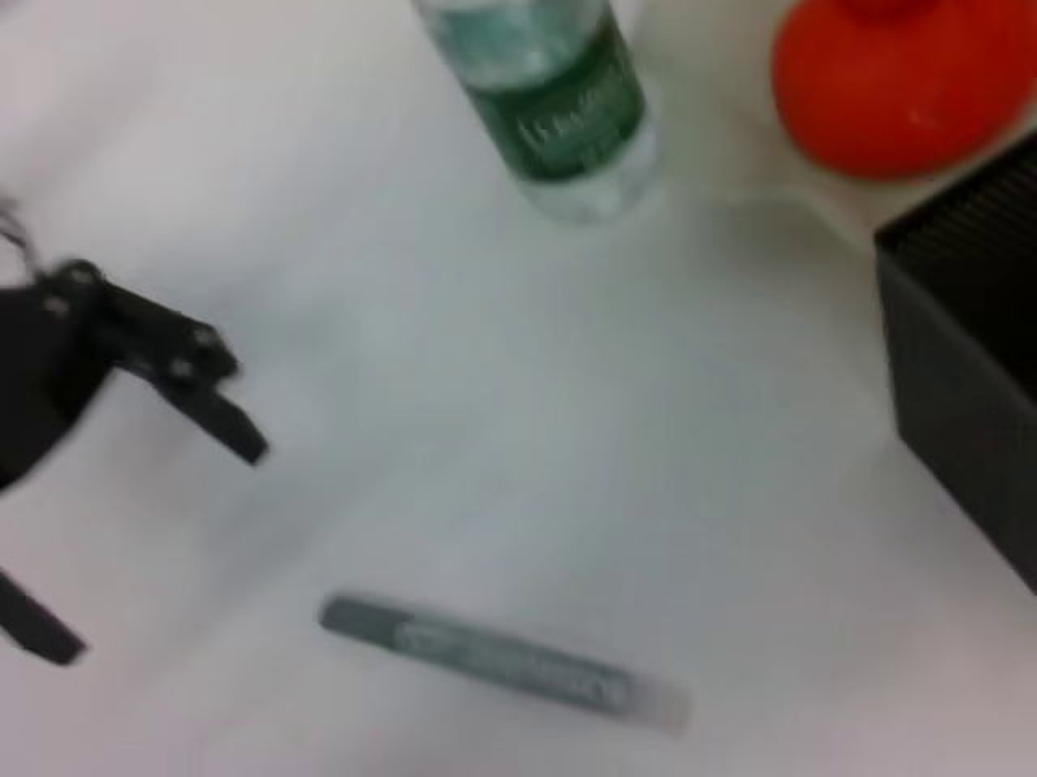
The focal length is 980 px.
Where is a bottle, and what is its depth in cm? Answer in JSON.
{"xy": [559, 99], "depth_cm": 33.3}
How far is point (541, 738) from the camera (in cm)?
30.2
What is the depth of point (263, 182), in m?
0.484
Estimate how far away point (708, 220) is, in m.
0.373
